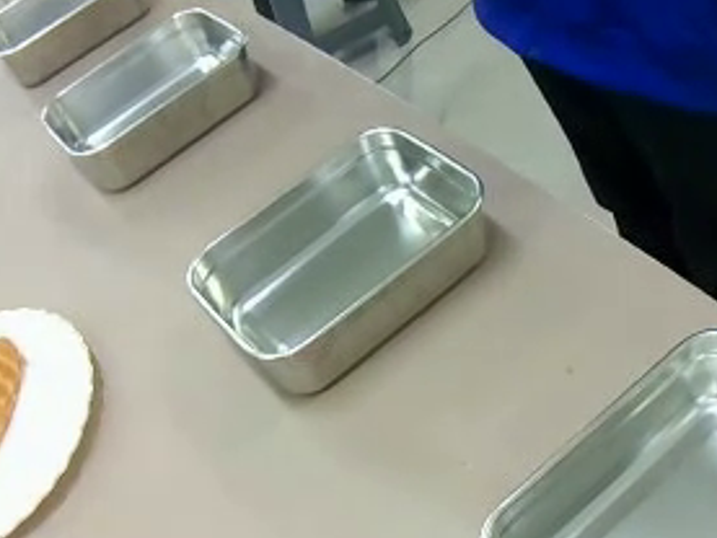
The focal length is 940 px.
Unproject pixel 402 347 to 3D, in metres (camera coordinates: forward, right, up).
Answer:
(0.589, 0.028, -0.050)

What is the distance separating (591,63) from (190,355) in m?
0.467

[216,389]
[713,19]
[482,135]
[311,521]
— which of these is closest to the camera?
[311,521]

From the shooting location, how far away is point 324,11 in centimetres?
245.2

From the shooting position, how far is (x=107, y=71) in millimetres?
853

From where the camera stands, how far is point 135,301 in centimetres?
69.6

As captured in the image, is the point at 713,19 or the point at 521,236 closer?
the point at 521,236

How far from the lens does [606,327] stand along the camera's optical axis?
0.551m

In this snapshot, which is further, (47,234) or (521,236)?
(47,234)

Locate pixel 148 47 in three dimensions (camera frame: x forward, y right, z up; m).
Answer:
(0.867, -0.200, 0.213)

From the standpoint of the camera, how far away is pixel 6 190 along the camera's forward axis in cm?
85.9

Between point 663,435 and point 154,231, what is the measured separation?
0.439 metres

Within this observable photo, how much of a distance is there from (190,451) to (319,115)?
0.323m

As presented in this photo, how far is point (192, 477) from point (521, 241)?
0.263 metres

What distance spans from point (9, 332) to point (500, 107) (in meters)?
1.587

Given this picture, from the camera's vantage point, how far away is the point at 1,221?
82.8cm

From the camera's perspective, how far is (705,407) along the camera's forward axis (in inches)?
19.11

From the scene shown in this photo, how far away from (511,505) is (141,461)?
266 mm

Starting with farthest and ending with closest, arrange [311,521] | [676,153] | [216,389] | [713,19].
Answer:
[676,153]
[713,19]
[216,389]
[311,521]

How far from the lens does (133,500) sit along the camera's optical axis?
572 mm

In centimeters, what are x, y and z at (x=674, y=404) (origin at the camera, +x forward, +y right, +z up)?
(47.5, 16.8, -7.1)

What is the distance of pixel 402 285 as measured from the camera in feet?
1.864

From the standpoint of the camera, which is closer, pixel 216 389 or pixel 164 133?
pixel 216 389
